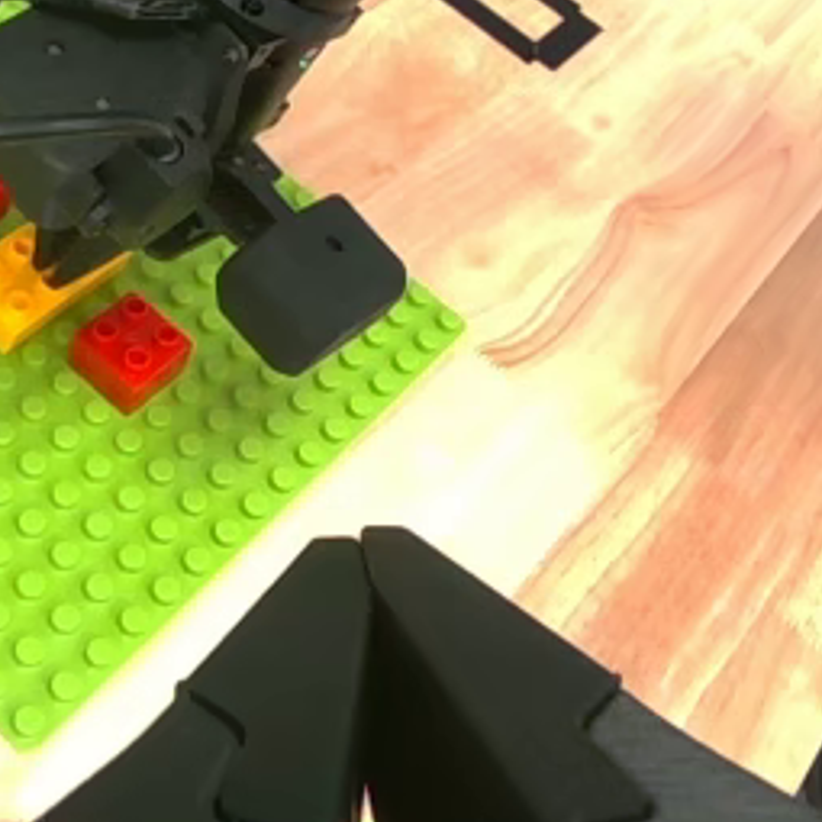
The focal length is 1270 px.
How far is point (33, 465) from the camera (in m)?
0.437
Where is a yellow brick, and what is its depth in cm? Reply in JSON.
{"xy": [1, 291], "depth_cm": 45.7}
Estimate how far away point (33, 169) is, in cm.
33.0
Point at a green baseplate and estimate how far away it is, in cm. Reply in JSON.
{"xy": [30, 530], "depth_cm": 42.3}
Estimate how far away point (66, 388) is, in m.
0.459
